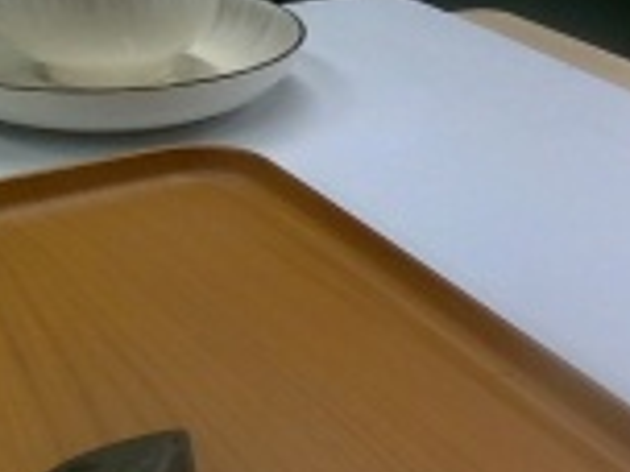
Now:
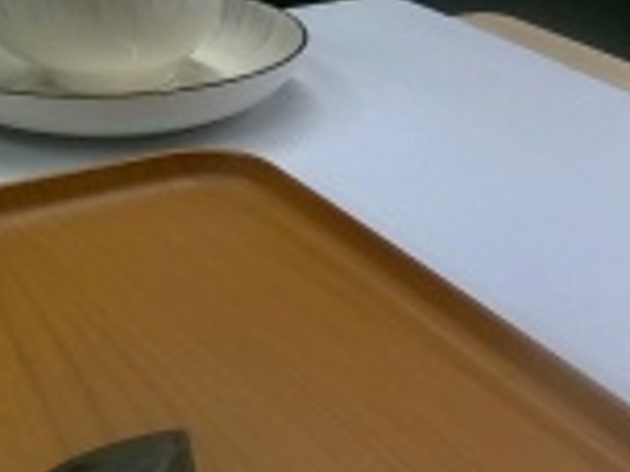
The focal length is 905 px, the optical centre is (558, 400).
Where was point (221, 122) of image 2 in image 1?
[217, 117]
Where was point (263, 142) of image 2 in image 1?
[259, 138]
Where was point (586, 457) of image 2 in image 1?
[585, 457]
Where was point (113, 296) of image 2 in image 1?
[109, 292]
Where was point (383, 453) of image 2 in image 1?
[380, 452]
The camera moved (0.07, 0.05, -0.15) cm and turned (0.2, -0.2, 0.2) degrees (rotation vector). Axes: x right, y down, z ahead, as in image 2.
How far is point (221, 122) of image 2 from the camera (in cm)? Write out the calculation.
Match in image 1: (217, 117)
Lens distortion: small
With the camera's turn undone = (217, 117) rotated by (-0.2, 0.2, -0.2) degrees = (220, 122)
Parallax in x = 220 - 221 = -1 px, too small to triangulate
Estimated depth ≈ 43.1 cm
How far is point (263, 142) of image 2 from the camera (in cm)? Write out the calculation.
Match in image 1: (259, 138)
Lens distortion: small
With the camera's turn undone = (259, 138) rotated by (-0.2, 0.2, -0.2) degrees = (262, 143)
Parallax in x = 262 - 263 = -1 px, too small to triangulate
Estimated depth ≈ 41.6 cm
